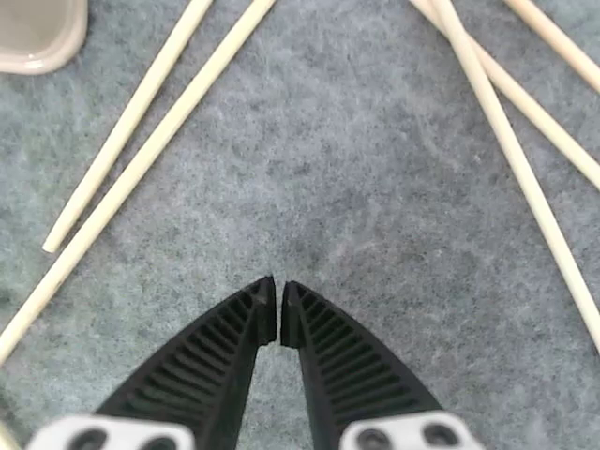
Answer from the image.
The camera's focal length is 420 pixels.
Estimate the camera's range to point (172,311).
1) 1 inch
2) 3 inches
3) 12 inches
4) 6 inches
Answer: 4
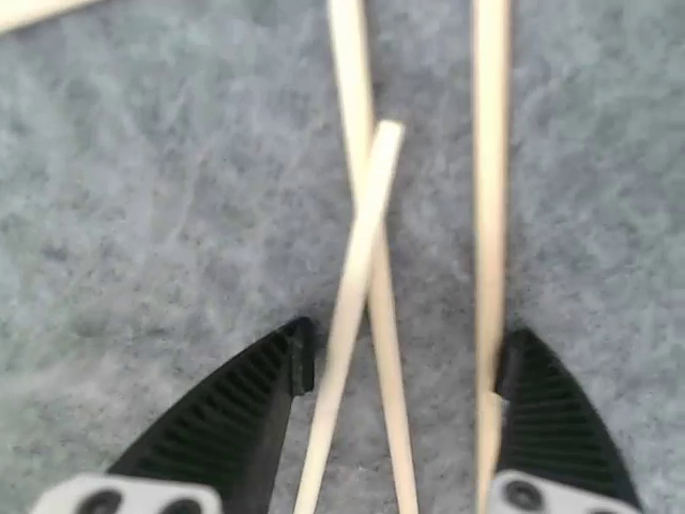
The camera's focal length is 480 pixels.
Estimate the camera's range to point (322,58).
1) 4 inches
2) 2 inches
Answer: 1
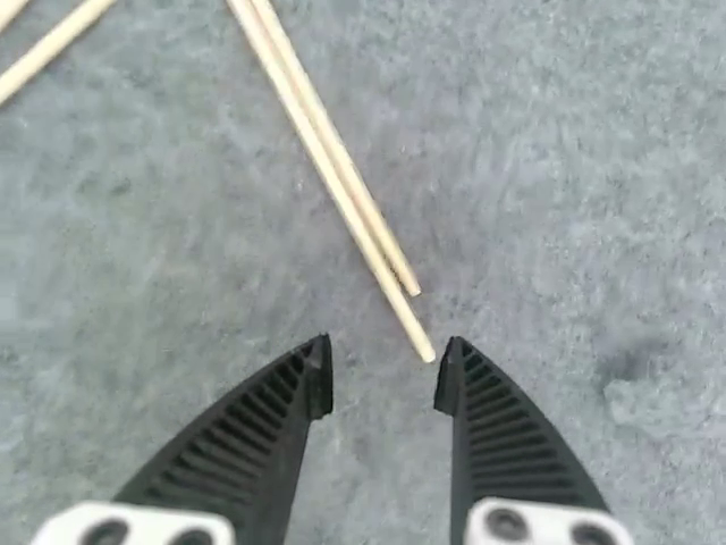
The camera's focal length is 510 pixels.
Estimate the camera's range to point (492,176).
1) 9 inches
2) 18 inches
Answer: 1
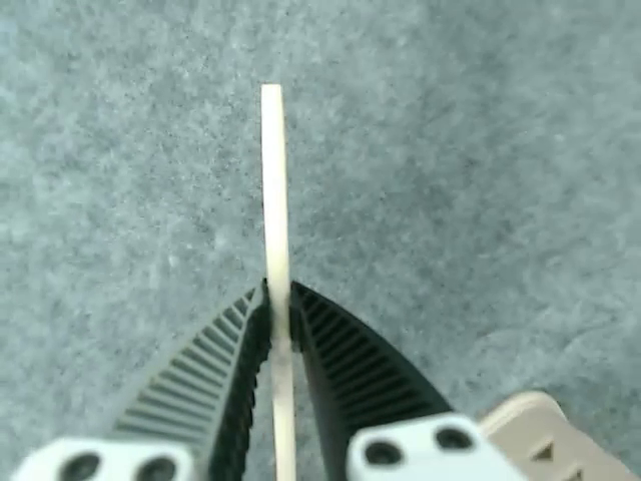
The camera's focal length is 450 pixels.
Estimate the camera's range to point (427,78).
1) 35 inches
2) 75 inches
3) 8 inches
4) 17 inches
Answer: 3
